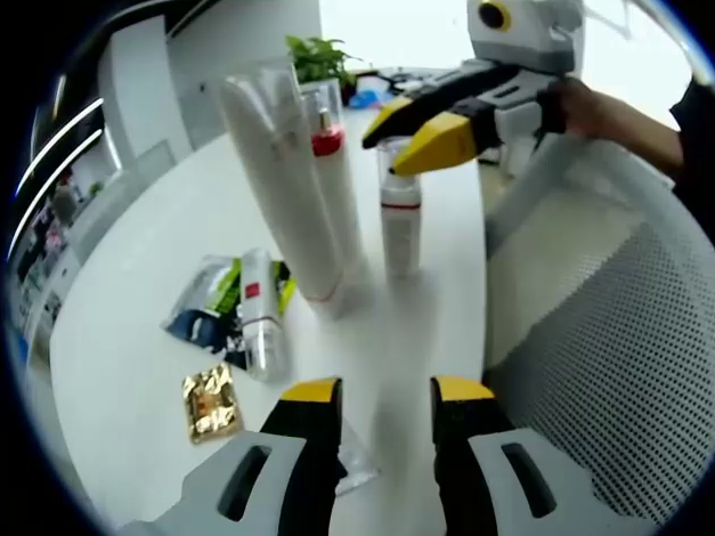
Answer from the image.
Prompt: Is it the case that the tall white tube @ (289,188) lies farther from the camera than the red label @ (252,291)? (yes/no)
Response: No

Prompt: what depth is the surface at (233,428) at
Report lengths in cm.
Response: 14.0

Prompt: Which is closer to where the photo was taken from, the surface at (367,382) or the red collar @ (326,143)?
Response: red collar @ (326,143)

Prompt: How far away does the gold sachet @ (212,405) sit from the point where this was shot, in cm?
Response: 15.2

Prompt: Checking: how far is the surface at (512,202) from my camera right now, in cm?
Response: 22.2

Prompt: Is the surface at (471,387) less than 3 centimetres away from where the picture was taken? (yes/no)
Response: No

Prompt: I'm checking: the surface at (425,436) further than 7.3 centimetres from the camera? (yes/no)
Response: Yes

